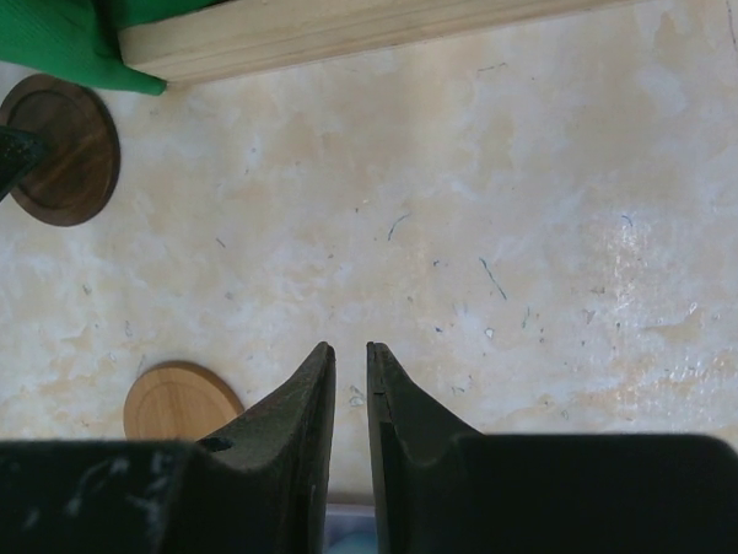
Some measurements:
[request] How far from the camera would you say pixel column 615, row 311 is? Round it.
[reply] approx. 23cm
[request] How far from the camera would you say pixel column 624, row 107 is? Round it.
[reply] approx. 21cm
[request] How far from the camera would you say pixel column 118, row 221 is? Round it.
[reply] approx. 29cm
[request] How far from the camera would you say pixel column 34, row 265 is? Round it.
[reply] approx. 31cm
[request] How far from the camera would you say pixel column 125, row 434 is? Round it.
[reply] approx. 31cm
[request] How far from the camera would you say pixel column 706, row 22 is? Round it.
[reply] approx. 20cm
